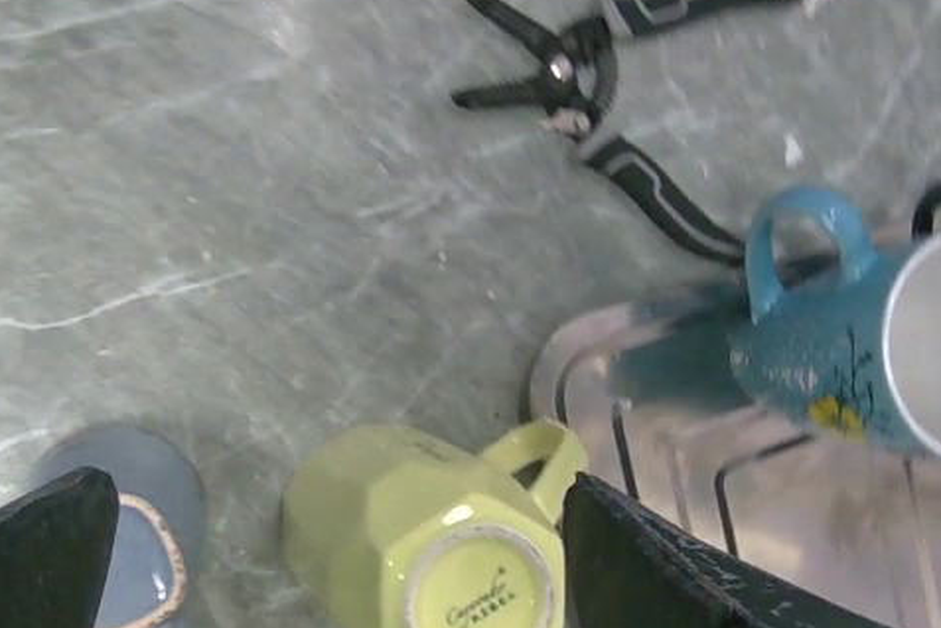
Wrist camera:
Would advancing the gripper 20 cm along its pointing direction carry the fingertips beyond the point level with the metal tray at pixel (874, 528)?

Yes.

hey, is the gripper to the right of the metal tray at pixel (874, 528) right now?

No.

